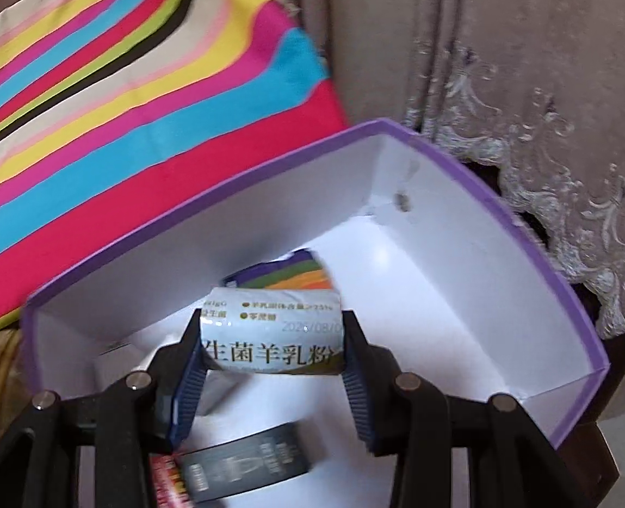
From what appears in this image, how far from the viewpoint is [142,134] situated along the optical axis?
0.268 meters

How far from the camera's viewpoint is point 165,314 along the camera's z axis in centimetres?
28.5

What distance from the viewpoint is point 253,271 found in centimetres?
28.5

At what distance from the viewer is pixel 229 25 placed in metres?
0.306

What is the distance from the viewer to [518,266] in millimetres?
207

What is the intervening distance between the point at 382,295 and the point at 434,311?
0.053 m

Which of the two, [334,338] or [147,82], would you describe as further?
[147,82]

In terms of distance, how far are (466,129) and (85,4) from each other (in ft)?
3.321

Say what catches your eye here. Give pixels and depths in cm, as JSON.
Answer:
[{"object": "red-printed packet", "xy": [175, 493], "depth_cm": 17.7}, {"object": "purple-rimmed box", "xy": [433, 199], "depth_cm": 26.0}, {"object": "small grey-green milk powder packet", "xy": [273, 332], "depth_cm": 10.5}]

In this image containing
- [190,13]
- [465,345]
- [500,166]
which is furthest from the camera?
[500,166]

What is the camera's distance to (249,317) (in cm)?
10.6

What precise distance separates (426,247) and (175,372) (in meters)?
0.262

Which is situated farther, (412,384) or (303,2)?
(303,2)

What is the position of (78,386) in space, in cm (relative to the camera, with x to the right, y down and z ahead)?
(-17.4, 10.6, 19.5)

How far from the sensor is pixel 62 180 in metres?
0.244

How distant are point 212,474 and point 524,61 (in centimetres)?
94.5

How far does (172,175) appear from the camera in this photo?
238 millimetres

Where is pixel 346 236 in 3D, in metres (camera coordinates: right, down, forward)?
(0.034, -0.018, 0.336)
